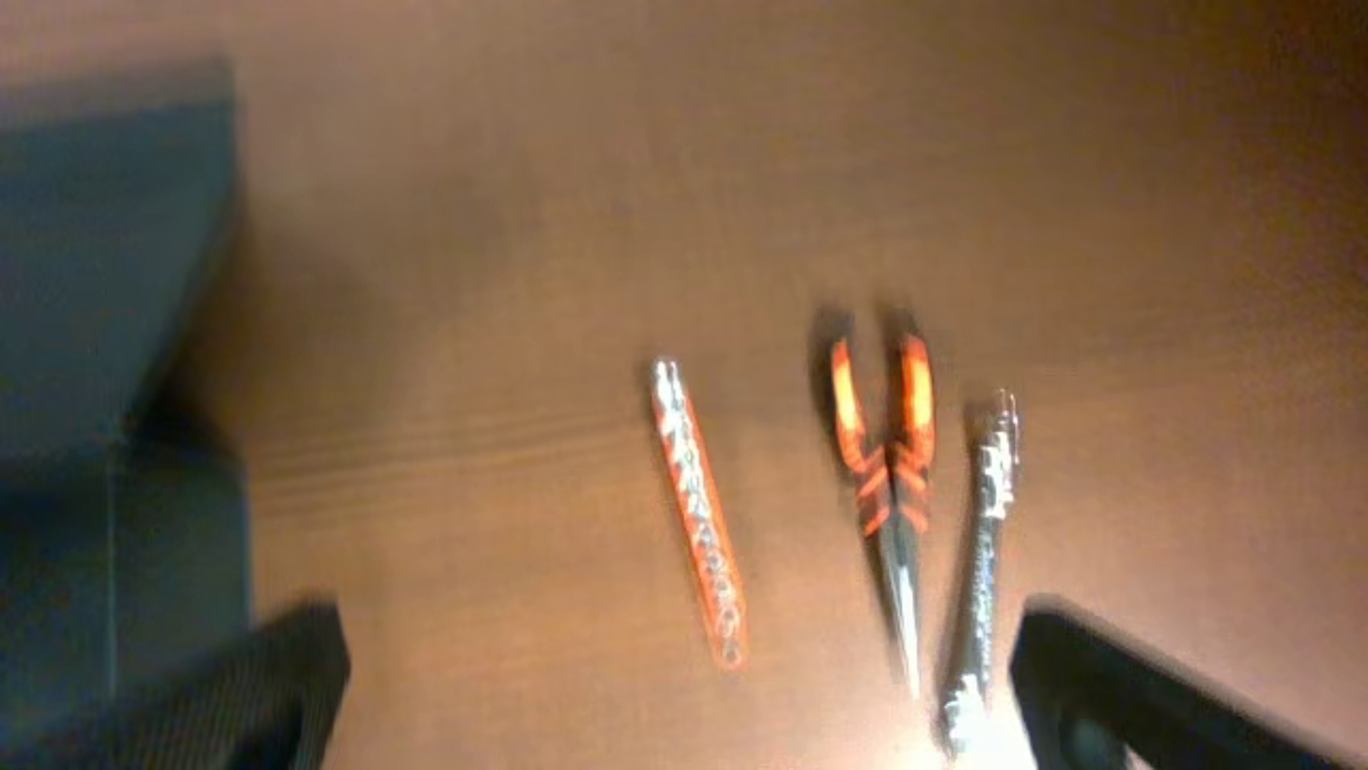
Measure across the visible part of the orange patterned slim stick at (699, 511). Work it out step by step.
Actual size ≈ 15.6 cm
Edges: (661, 357), (738, 666)
Apparent size = √((738 − 661)² + (666 − 357)²) = 318 px
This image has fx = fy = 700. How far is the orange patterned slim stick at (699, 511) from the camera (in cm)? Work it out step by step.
Distance from the camera = focal length × actual size ÷ apparent size = 700 × 15.6 ÷ 318 = 34.3 cm
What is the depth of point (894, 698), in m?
0.33
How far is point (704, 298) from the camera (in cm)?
37.1
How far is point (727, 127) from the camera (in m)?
0.39
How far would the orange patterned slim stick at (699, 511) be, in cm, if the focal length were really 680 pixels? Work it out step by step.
Distance from the camera = focal length × actual size ÷ apparent size = 680 × 15.6 ÷ 318 = 33.4 cm
